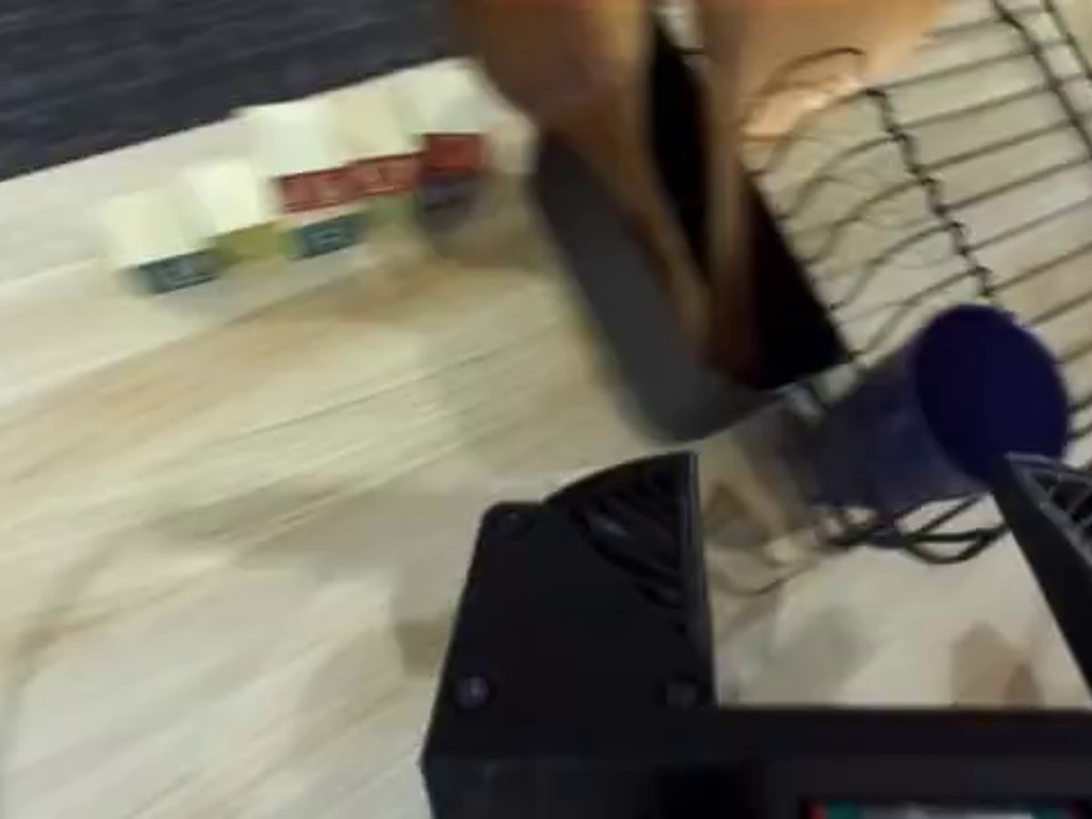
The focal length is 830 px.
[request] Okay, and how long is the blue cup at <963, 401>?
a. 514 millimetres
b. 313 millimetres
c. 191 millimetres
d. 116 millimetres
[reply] d
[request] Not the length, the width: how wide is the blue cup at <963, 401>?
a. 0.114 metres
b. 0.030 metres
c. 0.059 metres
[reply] c
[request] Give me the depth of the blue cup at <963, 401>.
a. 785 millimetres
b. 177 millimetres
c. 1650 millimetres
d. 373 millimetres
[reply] d
